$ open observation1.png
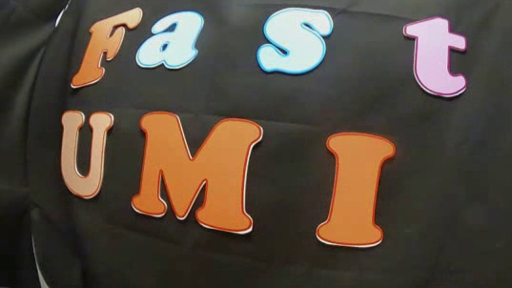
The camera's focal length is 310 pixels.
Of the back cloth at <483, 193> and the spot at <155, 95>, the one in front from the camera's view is the back cloth at <483, 193>.
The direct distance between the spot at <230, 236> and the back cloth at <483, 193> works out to 0.683 metres.
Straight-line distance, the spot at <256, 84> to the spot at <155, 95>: 0.289 metres.
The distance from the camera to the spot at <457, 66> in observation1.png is 0.737 metres.
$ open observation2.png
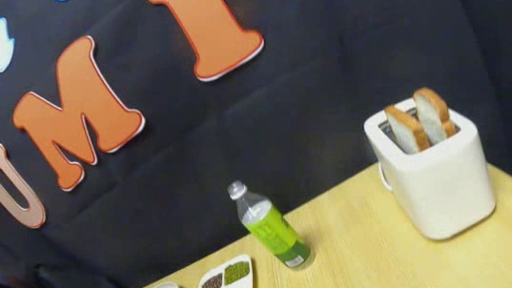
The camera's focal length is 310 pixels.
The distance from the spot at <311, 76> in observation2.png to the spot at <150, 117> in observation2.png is 0.385 metres.
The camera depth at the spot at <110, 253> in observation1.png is 0.801 metres.
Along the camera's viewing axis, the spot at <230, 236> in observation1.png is 0.748 metres out.
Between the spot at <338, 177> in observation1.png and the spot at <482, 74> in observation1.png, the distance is 0.579 metres.
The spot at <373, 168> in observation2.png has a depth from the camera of 0.666 metres.
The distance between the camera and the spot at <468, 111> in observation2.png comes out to 0.664 metres.
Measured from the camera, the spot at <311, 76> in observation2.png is 0.658 metres away.
